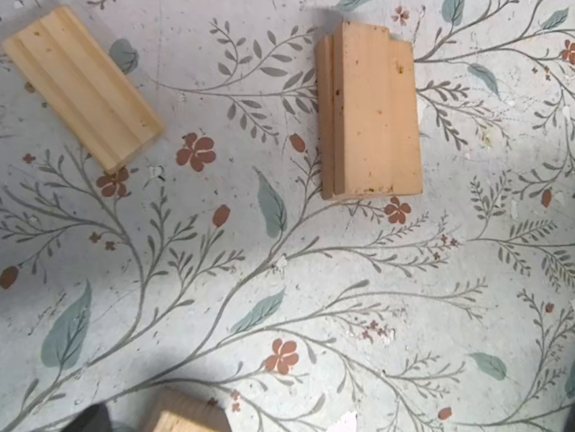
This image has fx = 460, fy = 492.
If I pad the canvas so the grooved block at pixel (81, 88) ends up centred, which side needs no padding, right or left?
Right
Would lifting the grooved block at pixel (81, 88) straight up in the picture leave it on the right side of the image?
No
